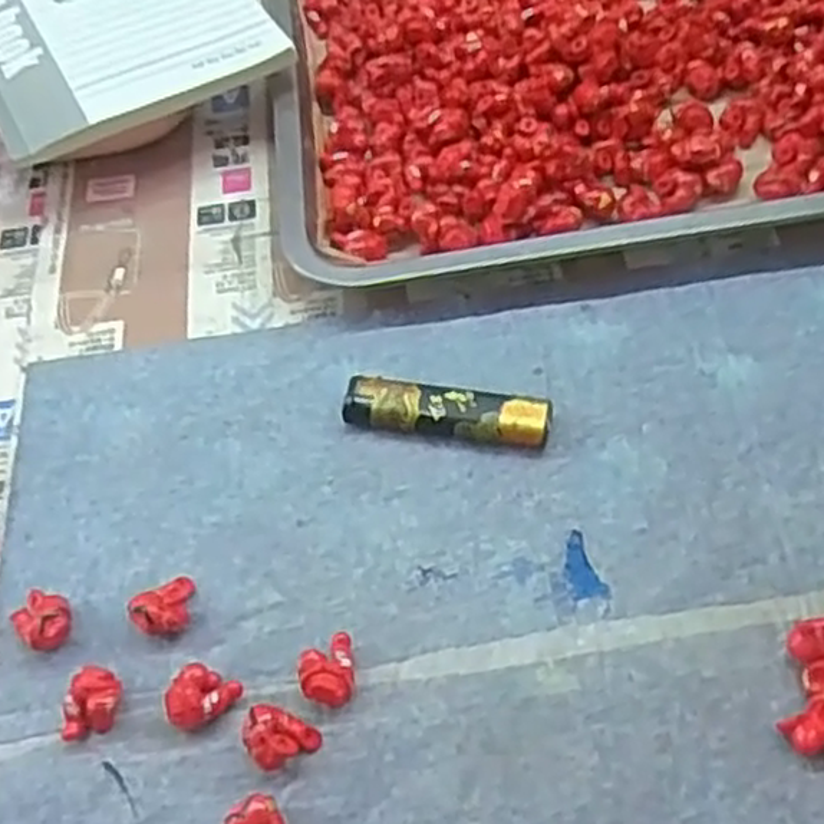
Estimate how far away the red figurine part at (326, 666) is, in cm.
33.4
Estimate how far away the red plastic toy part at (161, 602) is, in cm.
34.9
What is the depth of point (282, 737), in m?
0.316
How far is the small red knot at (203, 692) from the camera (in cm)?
33.2
